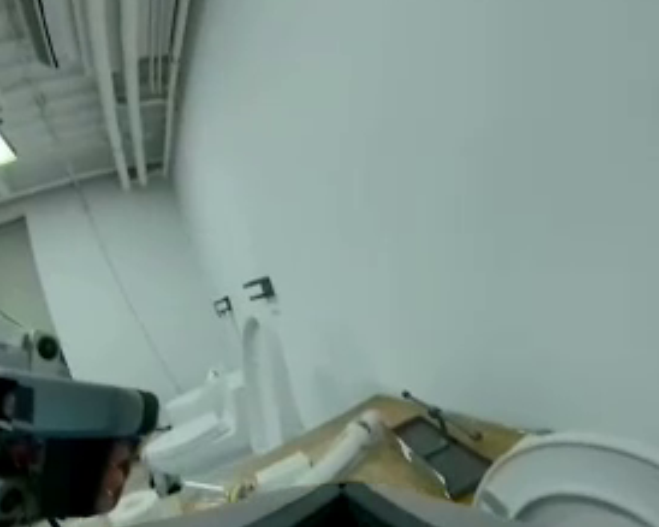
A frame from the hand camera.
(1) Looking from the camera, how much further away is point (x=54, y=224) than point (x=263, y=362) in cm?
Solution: ~210.2 cm
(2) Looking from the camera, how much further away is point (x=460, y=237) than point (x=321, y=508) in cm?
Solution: ~55.7 cm
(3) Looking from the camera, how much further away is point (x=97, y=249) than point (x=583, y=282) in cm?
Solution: ~290.6 cm
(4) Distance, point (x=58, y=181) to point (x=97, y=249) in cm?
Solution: ~77.2 cm
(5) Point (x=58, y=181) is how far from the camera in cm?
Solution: ~310.8 cm
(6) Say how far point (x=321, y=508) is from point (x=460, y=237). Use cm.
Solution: ~61.9 cm
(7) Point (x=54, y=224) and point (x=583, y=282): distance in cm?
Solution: ~421.9 cm
